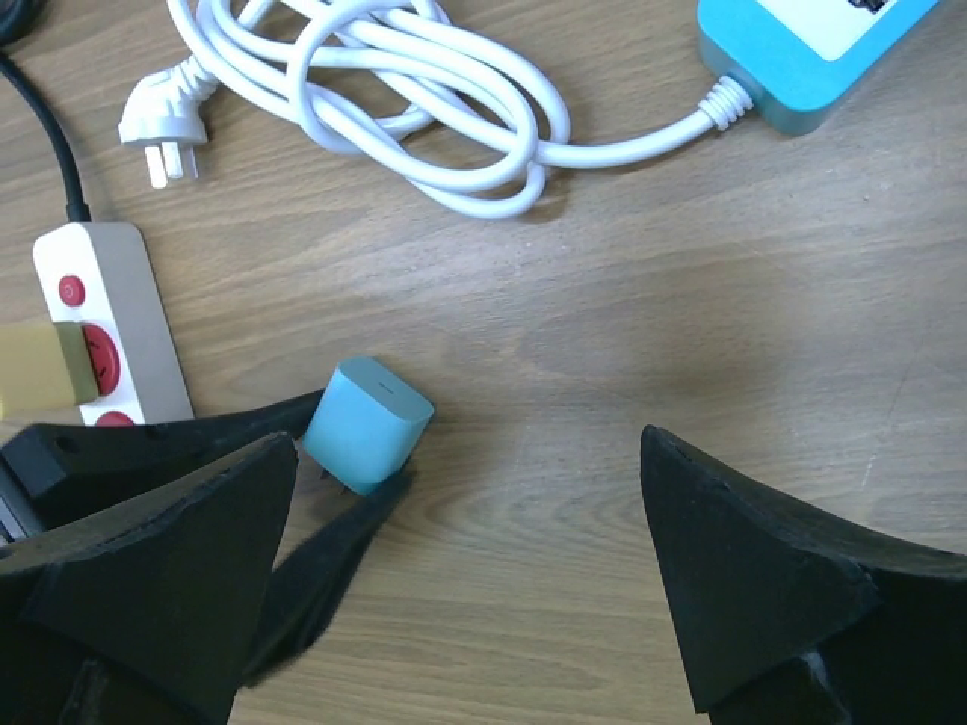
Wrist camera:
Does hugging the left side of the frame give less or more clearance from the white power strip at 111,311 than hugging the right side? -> less
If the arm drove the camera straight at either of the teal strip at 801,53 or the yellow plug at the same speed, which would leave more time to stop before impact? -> the yellow plug
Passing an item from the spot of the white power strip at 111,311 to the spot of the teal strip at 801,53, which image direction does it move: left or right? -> right
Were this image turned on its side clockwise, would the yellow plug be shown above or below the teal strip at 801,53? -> above
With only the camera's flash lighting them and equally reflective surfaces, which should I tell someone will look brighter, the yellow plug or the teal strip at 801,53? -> the teal strip
